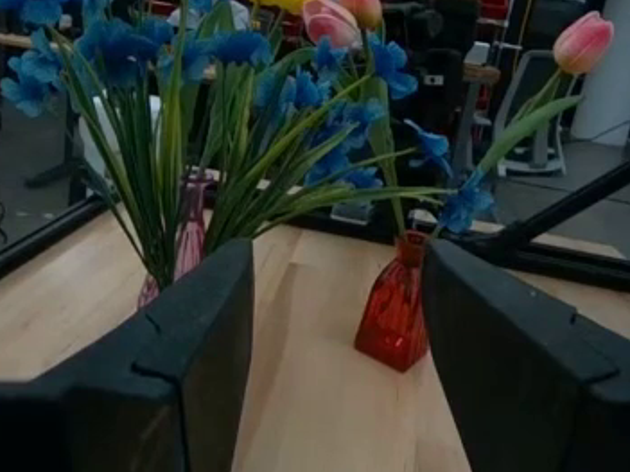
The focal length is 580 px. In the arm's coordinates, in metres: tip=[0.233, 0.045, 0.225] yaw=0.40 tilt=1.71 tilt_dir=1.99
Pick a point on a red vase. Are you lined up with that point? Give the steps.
Red vase: at (397, 316)
Going straight down, the gripper lands: below the image
Error right in the image ~ 0.109 m
Error up in the image ~ 0.369 m
Image right, in the arm's axes = (cos(yaw), sin(yaw)) = (cos(0.40), sin(0.40)) = (0.921, 0.389)
Image up, in the arm's axes = (-sin(yaw), cos(yaw)) = (-0.389, 0.921)
Move = error right * image right + error up * image up = 0.109 * (0.921, 0.389) + 0.369 * (-0.389, 0.921) = (-0.043, 0.382) m
Goal = tip + move = (0.233, 0.045) + (-0.043, 0.382) = (0.190, 0.427) m
Length of the move = sqrt((-0.043)**2 + 0.382**2) = 0.384 m
Lined up (within 0.02 m)? 0.384 >= 0.02, so no
